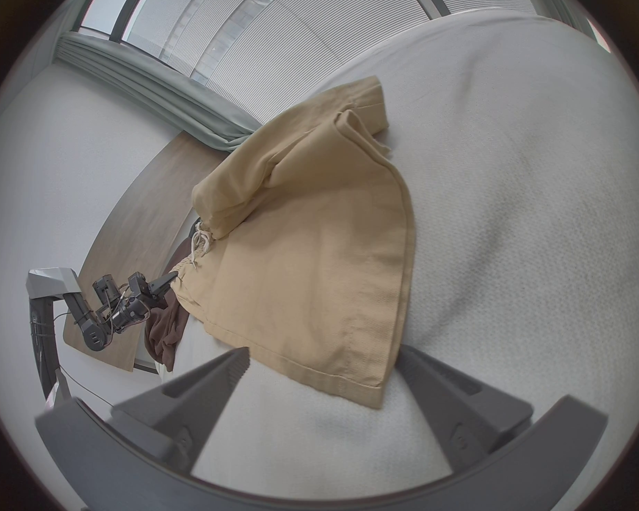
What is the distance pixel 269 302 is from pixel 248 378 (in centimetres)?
6.4

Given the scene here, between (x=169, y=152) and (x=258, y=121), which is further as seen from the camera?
(x=258, y=121)

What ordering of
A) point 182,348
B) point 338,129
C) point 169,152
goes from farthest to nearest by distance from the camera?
point 169,152 → point 182,348 → point 338,129

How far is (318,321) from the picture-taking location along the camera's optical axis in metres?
0.097

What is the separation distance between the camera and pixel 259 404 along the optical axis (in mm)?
98

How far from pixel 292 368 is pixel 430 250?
9.8cm

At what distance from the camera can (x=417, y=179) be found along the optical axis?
3.60 inches

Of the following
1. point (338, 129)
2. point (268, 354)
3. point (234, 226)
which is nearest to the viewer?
point (338, 129)

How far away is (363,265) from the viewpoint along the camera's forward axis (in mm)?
94

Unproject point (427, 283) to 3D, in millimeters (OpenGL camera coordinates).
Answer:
(45, -11, -68)

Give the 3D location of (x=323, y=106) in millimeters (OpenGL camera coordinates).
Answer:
(3, 109, -108)

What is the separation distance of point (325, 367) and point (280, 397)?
4.2cm

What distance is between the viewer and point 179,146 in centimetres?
88.8

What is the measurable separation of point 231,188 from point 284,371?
162 millimetres

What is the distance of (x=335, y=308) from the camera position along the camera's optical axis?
92mm

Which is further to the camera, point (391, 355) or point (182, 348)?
point (182, 348)

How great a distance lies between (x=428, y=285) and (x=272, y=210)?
0.154 meters

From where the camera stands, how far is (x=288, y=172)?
12.5 cm

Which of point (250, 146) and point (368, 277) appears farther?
point (250, 146)

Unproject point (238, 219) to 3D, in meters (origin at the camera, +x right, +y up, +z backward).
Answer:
(-0.100, 0.045, -0.209)

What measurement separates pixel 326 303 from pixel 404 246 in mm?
51

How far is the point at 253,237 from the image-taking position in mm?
183

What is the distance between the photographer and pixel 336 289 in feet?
0.318
